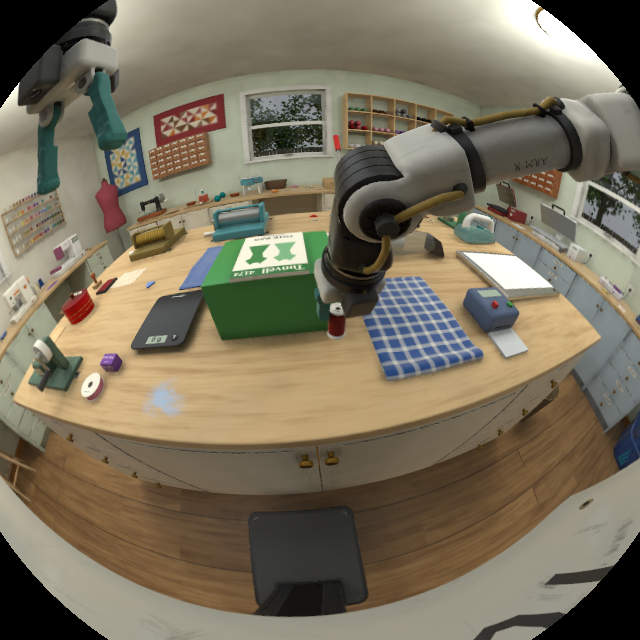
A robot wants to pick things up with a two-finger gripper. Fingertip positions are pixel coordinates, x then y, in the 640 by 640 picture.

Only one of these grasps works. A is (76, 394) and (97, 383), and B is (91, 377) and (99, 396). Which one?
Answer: B

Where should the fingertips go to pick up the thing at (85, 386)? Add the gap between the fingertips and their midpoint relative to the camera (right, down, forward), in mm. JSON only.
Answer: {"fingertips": [[84, 402], [104, 374]], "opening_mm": 90, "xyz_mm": [-532, 161, 340]}

